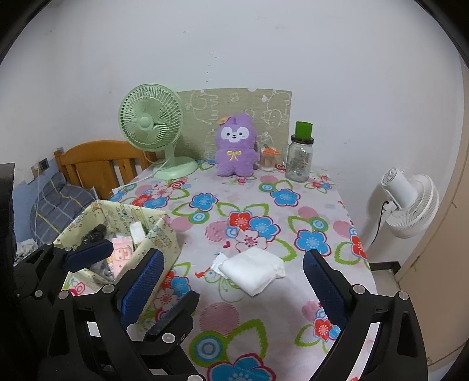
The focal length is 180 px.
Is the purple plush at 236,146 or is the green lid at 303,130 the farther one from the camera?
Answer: the purple plush
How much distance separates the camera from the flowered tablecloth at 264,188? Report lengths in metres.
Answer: 0.524 m
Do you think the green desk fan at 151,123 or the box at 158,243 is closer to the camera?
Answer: the box
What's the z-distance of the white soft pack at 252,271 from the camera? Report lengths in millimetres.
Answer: 235 mm
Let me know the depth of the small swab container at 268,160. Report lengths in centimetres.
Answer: 59.7 cm
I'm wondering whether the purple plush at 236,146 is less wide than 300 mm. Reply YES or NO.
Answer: YES
